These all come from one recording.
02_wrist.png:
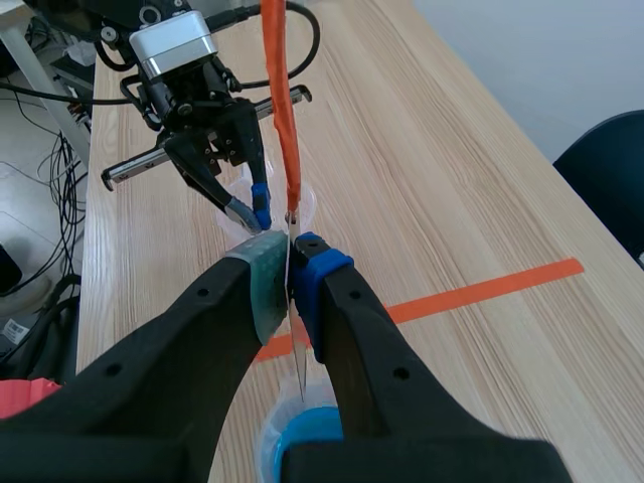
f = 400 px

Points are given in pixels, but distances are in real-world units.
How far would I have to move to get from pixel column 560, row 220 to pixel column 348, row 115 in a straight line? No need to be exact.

roughly 13 inches

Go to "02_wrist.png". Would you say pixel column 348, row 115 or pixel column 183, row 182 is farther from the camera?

Looks like pixel column 348, row 115.

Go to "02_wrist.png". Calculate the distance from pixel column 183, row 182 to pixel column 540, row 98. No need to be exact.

roughly 33 inches

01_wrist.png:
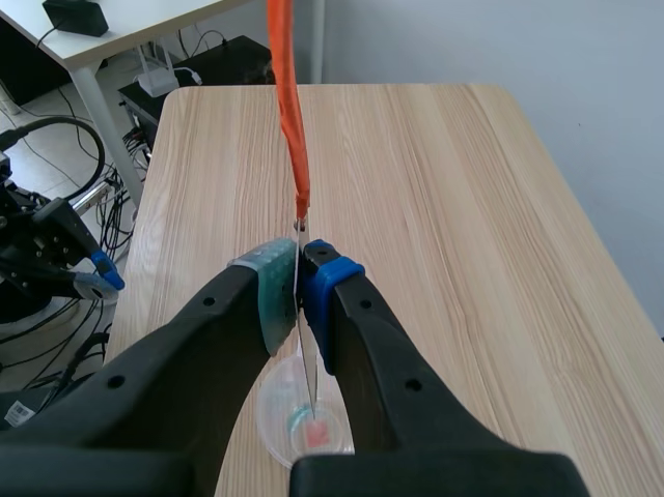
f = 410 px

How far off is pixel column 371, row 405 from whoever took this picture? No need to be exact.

It's about 3 inches away.

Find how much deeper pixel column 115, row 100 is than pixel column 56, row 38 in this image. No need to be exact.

40 inches.

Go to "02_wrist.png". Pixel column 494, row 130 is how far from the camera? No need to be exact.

23 inches from the camera.

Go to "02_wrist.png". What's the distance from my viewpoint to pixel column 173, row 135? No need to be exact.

Depth: 11 inches.

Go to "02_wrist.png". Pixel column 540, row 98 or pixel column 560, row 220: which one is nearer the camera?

Pixel column 560, row 220 is closest.

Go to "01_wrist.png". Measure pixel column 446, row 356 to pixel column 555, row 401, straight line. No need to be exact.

It's about 5 inches.

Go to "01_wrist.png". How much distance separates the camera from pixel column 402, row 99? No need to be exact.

The camera is 28 inches from pixel column 402, row 99.

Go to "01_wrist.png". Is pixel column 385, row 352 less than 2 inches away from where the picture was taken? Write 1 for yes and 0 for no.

0

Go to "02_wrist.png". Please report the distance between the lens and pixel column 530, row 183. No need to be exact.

20 inches.

